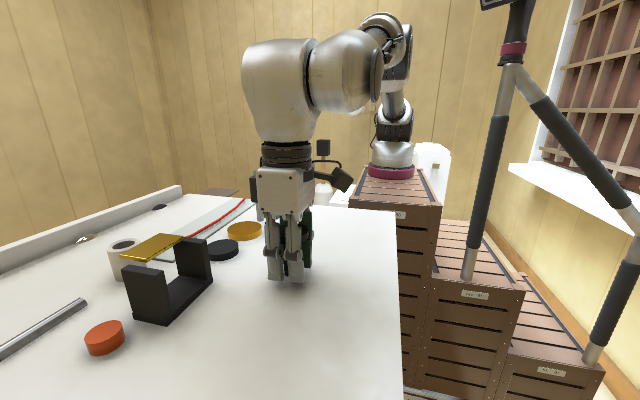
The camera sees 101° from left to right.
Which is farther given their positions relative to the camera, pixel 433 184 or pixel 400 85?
pixel 433 184

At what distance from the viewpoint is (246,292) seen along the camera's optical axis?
36.9 cm

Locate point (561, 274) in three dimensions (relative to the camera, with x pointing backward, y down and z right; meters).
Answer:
(-1.493, 0.420, 1.361)

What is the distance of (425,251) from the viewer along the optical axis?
77.4cm

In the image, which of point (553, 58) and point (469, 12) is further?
point (469, 12)

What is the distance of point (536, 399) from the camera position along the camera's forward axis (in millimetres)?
844

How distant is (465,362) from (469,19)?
101.28 inches

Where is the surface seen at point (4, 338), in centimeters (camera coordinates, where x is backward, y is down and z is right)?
(-29.4, 15.4, -35.1)

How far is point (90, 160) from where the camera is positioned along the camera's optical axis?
2.44 metres

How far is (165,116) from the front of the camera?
10.538ft

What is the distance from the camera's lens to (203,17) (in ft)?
9.00

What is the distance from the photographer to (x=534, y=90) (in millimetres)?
599

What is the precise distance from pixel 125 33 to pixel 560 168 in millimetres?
3812

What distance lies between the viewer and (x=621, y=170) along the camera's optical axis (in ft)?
3.48

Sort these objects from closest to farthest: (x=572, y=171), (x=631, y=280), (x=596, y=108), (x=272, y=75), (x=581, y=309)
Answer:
(x=272, y=75), (x=631, y=280), (x=596, y=108), (x=581, y=309), (x=572, y=171)

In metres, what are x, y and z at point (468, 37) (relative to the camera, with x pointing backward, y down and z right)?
(-2.259, -1.386, 1.267)

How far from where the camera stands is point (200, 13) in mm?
2738

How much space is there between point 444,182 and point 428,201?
0.97 m

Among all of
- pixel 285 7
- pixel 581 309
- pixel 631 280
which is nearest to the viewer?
pixel 631 280

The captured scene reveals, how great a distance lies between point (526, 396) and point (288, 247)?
1.04 meters

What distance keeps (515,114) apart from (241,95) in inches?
103.22

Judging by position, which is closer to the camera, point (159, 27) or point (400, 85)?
point (400, 85)

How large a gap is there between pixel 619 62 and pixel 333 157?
207.9 cm
